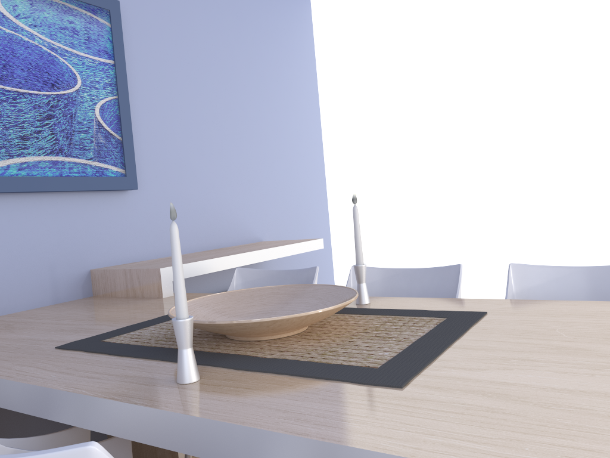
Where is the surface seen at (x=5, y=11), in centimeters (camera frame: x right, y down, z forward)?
(-117, -85, 206)

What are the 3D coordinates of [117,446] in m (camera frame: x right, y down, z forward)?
(-0.40, 0.46, 1.11)

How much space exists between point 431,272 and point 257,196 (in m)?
1.74

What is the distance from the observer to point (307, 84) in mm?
4046

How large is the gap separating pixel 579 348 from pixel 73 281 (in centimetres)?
203

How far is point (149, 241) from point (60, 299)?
1.79 feet

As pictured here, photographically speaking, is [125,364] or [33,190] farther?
[33,190]

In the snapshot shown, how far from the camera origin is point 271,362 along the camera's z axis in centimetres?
109

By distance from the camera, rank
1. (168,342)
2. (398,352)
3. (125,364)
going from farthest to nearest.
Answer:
(168,342) > (125,364) > (398,352)

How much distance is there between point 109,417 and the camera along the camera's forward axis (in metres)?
0.96

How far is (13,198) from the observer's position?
212 centimetres

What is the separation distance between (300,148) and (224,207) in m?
0.98

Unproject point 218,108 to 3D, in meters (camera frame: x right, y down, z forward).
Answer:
(-0.52, -0.72, 3.18)

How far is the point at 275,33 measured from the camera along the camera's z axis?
3.73 meters

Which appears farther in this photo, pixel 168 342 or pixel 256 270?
pixel 256 270

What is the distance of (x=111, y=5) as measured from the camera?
97.7 inches

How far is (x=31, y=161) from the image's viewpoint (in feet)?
6.96

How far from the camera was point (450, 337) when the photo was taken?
116 cm

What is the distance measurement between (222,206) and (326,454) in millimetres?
2549

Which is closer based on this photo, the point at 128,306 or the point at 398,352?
the point at 398,352

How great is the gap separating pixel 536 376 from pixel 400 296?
3.69 feet

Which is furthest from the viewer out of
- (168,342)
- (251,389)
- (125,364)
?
(168,342)

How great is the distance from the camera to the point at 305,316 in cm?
118
